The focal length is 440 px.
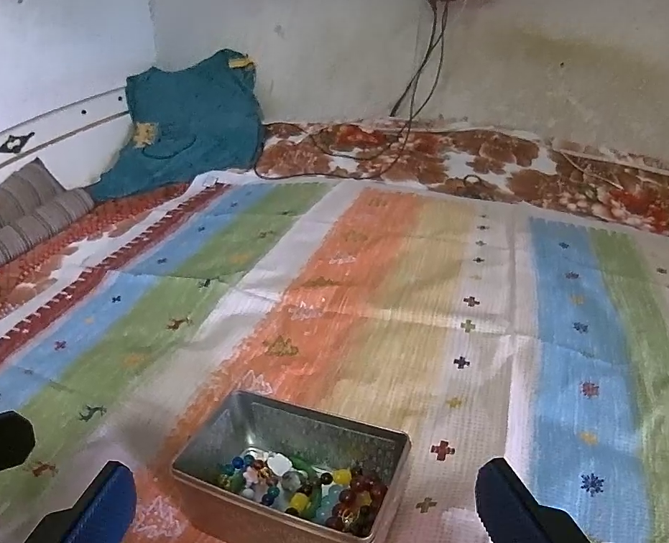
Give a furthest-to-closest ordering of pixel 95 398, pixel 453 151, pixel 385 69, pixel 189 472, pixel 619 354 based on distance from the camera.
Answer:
pixel 385 69 → pixel 453 151 → pixel 619 354 → pixel 95 398 → pixel 189 472

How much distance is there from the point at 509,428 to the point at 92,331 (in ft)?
1.627

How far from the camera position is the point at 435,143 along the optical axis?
41.38 inches

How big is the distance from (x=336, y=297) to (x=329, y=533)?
0.352 metres

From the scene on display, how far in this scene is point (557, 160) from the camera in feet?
3.011

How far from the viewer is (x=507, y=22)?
900 mm

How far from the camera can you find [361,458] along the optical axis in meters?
0.301

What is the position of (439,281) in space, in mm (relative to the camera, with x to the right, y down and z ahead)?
(135, 11, 562)

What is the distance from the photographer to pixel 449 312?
19.68 inches

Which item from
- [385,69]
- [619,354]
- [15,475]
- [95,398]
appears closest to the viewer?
[15,475]

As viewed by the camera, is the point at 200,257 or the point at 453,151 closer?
the point at 200,257

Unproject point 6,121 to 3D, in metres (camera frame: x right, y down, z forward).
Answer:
(-0.817, -0.431, 0.856)

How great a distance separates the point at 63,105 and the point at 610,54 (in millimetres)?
1413

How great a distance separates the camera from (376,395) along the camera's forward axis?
0.402 meters

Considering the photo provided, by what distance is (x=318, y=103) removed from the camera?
1208mm

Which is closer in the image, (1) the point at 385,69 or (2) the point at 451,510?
(2) the point at 451,510

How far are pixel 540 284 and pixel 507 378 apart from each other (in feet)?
0.669

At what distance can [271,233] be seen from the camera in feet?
2.326

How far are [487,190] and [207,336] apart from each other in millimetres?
646

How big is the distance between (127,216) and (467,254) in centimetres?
67.2

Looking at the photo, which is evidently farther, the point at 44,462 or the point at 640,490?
the point at 44,462

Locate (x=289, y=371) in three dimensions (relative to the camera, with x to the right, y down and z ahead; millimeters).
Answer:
(-45, 100, 434)

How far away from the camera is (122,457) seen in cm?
32.6
